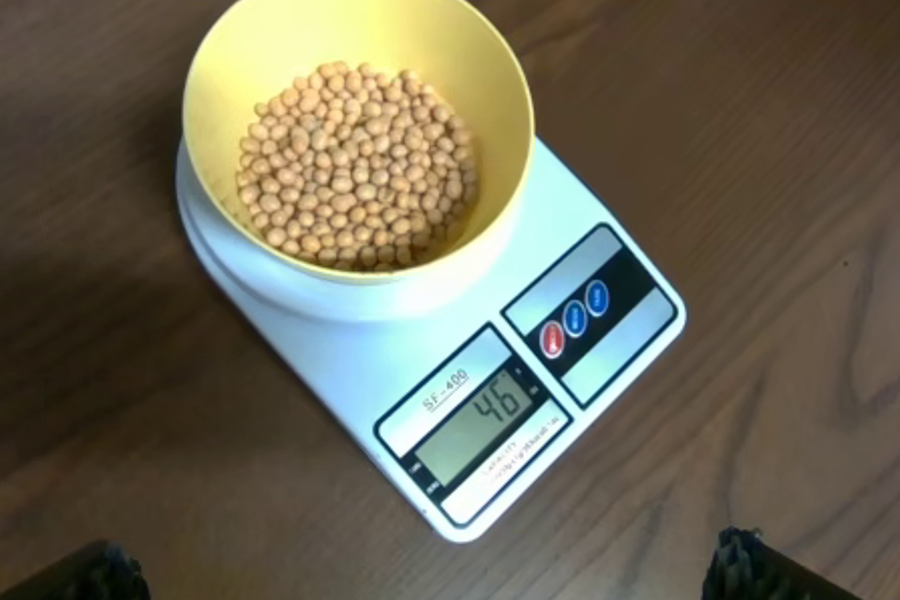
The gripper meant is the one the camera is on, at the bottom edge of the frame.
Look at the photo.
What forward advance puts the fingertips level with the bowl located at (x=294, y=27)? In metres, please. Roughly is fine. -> approx. 0.20 metres
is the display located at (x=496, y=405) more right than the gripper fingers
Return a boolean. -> true
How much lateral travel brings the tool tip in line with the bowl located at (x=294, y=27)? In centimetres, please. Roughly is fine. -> left: 5 centimetres
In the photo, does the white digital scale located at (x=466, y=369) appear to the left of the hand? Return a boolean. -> false
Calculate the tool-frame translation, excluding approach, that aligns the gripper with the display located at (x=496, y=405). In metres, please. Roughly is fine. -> right: 0.03 metres / down: 0.07 metres
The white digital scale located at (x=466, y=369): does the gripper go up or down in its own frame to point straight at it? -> down
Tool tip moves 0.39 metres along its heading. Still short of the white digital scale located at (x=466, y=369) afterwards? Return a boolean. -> false
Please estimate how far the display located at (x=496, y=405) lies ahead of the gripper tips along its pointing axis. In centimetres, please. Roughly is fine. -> approx. 16 centimetres
